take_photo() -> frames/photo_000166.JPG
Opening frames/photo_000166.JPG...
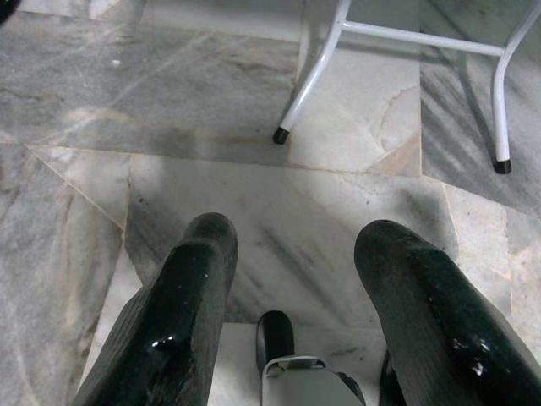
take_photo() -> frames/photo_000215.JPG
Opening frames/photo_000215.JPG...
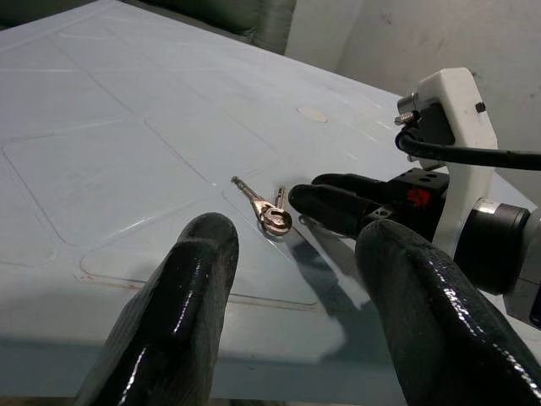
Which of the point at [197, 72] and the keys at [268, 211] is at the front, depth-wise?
The keys at [268, 211].
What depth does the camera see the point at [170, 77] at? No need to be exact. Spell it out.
Forty-four centimetres.
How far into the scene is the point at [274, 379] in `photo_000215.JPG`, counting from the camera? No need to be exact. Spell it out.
Seventeen centimetres.
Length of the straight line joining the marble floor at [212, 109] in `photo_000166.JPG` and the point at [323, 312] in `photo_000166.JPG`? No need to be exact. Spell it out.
Forty-eight centimetres.
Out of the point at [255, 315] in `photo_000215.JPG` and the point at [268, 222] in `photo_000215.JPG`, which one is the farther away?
The point at [268, 222] in `photo_000215.JPG`.
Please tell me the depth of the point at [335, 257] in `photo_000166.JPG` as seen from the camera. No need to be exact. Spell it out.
Sixty-nine centimetres.
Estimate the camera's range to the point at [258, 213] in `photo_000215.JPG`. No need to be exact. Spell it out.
Twenty-five centimetres.
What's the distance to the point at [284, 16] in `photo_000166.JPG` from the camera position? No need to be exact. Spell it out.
Eighty-two centimetres.
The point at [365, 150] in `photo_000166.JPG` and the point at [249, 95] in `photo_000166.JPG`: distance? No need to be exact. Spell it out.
Twenty-eight centimetres.
